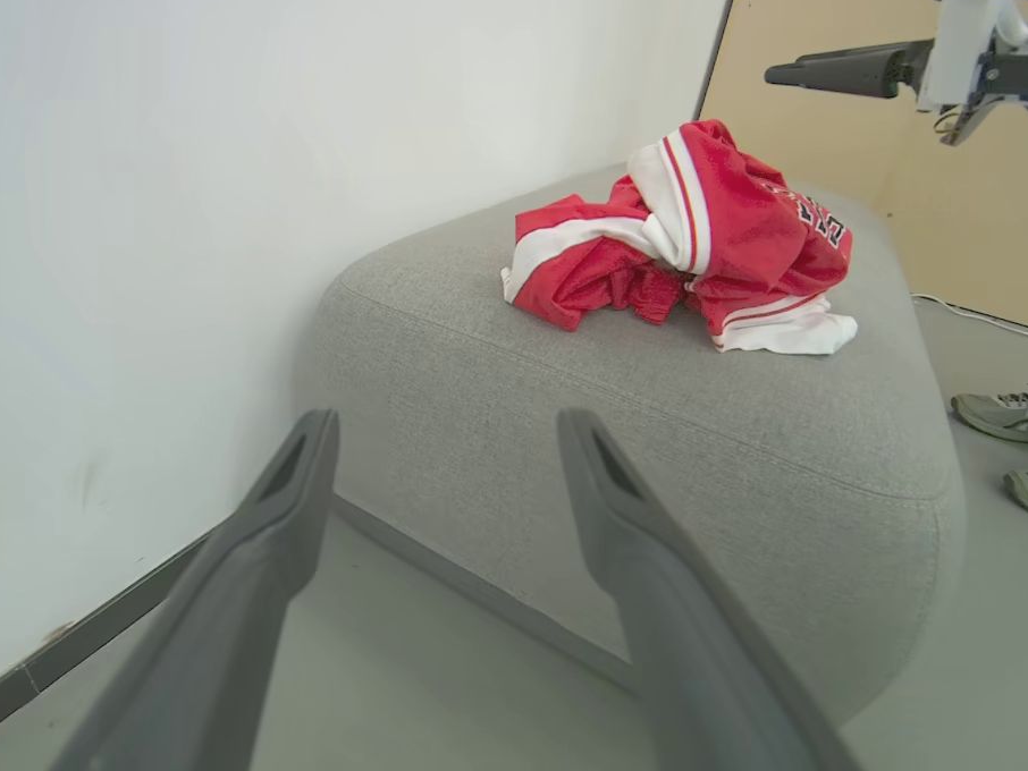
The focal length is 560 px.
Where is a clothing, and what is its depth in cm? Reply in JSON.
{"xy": [705, 236], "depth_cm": 36.4}
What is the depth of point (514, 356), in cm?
42.8
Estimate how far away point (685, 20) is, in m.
1.286
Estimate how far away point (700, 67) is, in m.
1.572
